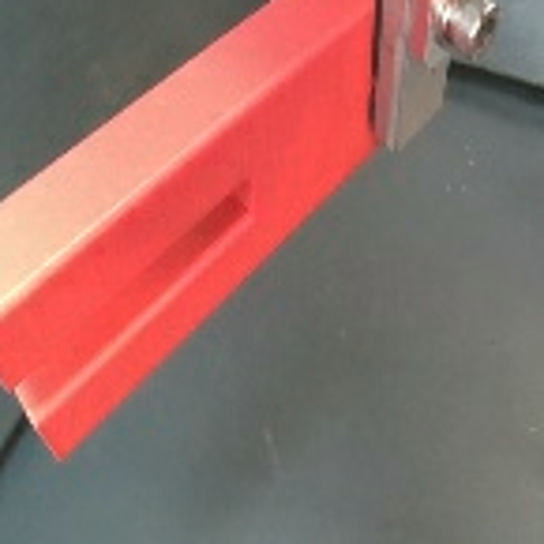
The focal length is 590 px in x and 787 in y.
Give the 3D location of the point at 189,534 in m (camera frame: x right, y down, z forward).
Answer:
(-0.029, 0.070, 0.220)

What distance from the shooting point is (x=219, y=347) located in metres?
0.251

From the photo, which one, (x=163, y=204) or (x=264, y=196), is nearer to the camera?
(x=163, y=204)

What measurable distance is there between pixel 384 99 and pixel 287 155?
0.029 m

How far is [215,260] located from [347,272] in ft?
0.426

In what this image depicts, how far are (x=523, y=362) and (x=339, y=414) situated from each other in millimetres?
76

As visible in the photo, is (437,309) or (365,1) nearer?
(365,1)

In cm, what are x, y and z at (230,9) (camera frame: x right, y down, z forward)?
(-2.2, -10.7, 31.5)

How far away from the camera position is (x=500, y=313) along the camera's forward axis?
241 mm

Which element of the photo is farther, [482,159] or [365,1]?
[482,159]

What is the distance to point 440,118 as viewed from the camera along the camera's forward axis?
29.2cm

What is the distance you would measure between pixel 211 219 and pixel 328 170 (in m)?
0.032

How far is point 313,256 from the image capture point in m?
0.265

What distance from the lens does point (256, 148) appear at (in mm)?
128

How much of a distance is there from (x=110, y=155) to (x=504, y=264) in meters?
0.191

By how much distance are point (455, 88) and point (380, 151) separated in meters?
0.054

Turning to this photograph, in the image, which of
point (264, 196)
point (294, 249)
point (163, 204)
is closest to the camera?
point (163, 204)

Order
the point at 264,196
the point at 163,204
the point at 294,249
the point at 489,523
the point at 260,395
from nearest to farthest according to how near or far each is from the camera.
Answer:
the point at 163,204, the point at 264,196, the point at 489,523, the point at 260,395, the point at 294,249

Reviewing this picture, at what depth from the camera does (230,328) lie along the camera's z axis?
255mm

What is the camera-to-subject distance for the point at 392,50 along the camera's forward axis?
0.136 meters

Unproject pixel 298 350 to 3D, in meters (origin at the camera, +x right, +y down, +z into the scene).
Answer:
(0.011, 0.024, 0.246)

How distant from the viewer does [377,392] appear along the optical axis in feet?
0.768

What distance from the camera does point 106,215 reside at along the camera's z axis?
110 millimetres
